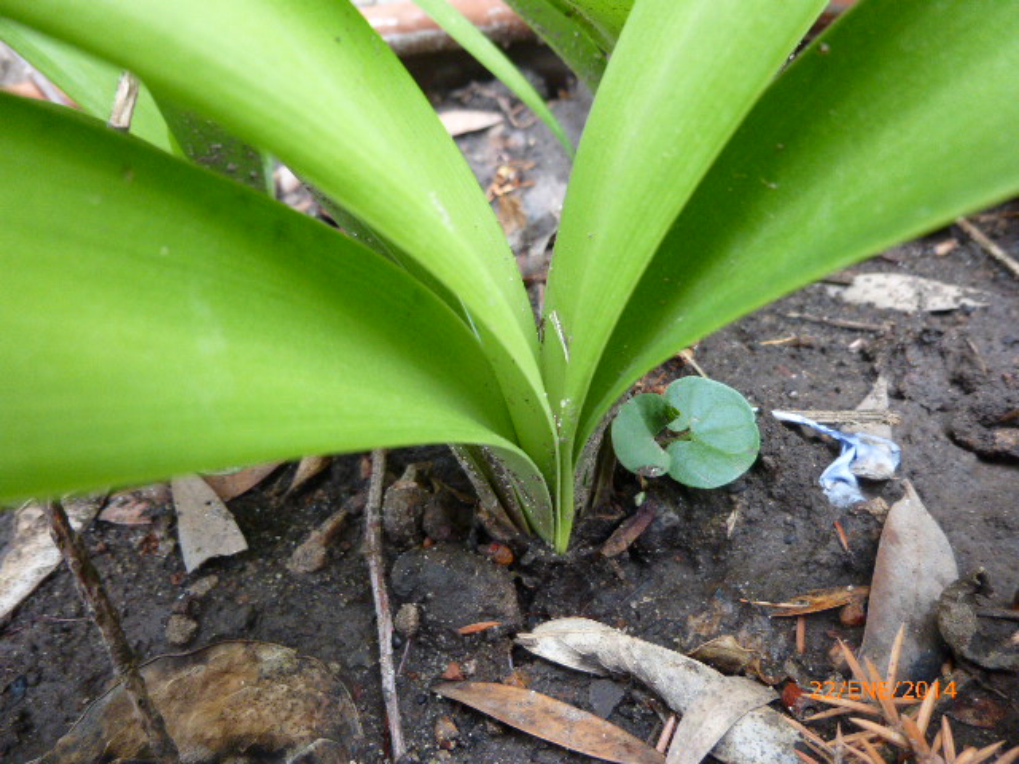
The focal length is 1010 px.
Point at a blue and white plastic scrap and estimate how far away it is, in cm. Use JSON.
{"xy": [851, 460], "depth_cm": 18.2}
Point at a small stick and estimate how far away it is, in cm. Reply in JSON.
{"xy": [381, 596], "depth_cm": 16.9}
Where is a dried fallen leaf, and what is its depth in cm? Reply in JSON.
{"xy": [909, 588], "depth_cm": 16.3}
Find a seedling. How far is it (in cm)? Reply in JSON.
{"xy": [688, 433], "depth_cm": 17.4}
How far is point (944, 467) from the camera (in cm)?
18.1
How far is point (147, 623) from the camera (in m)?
0.173
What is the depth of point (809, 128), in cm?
13.4
